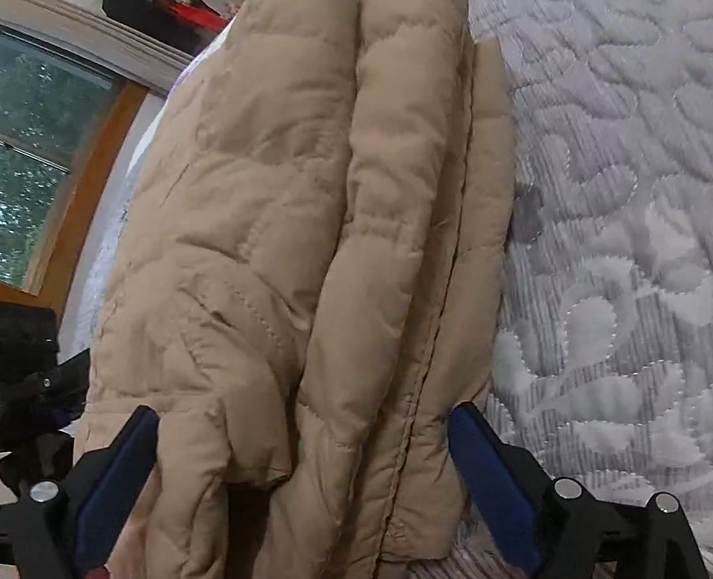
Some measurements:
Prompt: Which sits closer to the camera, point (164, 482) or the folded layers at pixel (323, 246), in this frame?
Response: Point (164, 482).

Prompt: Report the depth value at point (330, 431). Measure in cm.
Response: Approx. 9.0 centimetres.

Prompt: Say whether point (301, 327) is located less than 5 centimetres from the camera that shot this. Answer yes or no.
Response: No.

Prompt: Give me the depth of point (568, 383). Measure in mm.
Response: Approx. 101 millimetres.

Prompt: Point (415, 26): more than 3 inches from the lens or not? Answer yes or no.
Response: Yes.

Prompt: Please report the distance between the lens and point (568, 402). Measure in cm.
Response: Approx. 10.0 centimetres.

